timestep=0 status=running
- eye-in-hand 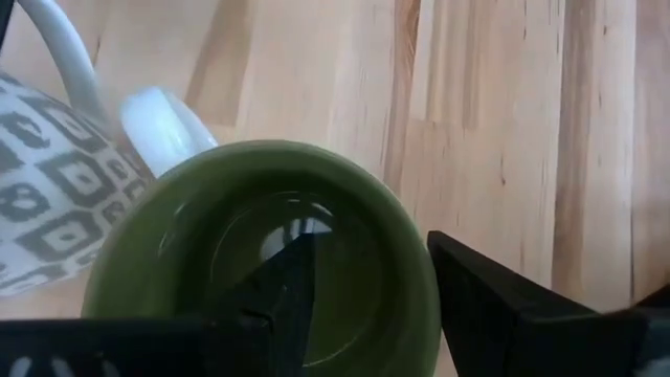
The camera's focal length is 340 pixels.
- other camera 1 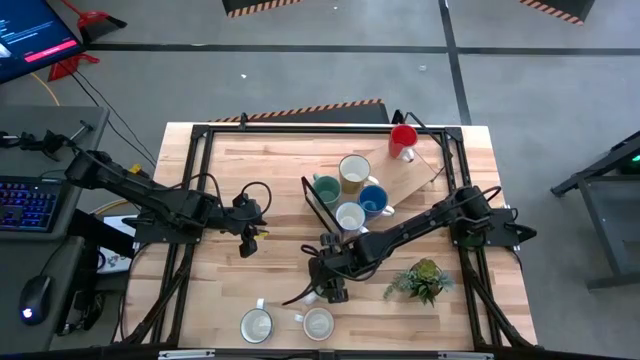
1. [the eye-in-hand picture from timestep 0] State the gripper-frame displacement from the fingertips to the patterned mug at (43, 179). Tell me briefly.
The patterned mug at (43, 179) is 9.8 cm to the left, 2.4 cm up and 0.3 cm back.
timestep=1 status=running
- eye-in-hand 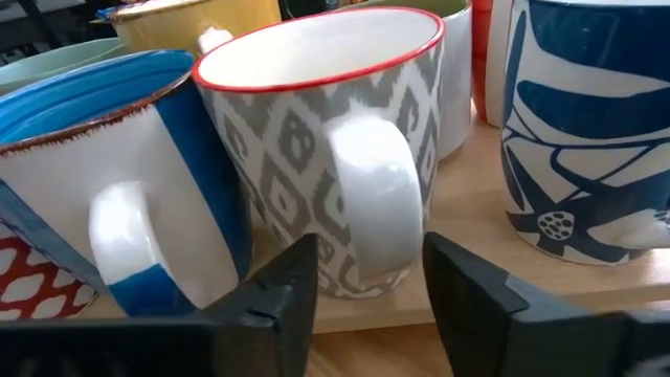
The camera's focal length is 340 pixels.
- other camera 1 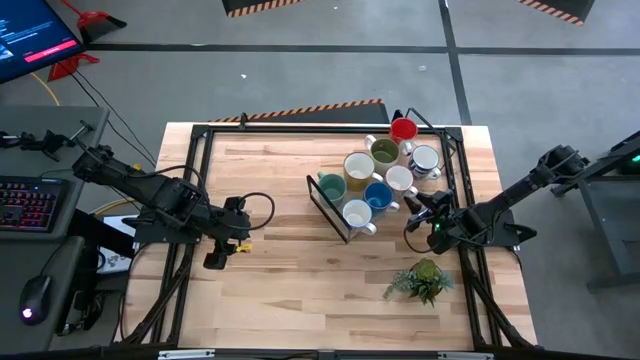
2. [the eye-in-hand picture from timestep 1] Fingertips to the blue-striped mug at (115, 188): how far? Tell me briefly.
Roughly 8.0 cm.
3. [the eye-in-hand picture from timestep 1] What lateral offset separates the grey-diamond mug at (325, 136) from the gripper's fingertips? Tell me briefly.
My estimate is 1.5 cm to the left.
